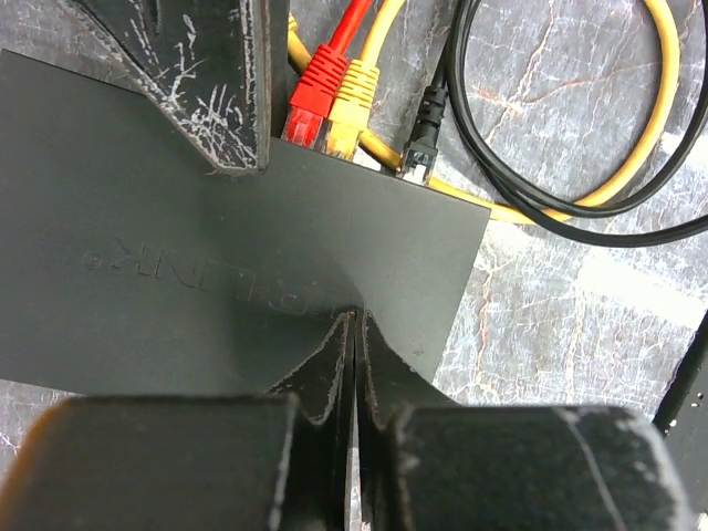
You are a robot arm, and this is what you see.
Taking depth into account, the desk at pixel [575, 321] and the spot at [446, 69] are 12.7 cm apart.
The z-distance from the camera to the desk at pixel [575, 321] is 20.1 cm.
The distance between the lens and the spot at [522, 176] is 18.5 cm.
